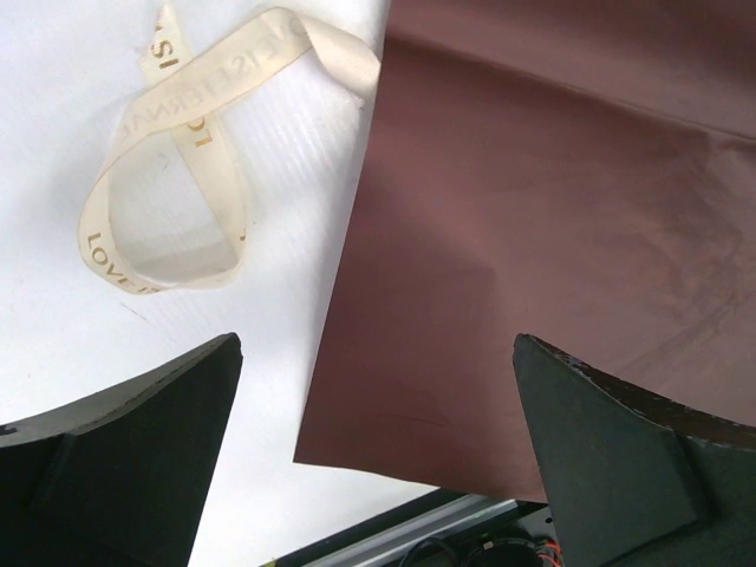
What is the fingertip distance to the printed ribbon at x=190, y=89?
Measured from the fingertips, the printed ribbon at x=190, y=89 is 16.2 cm away.
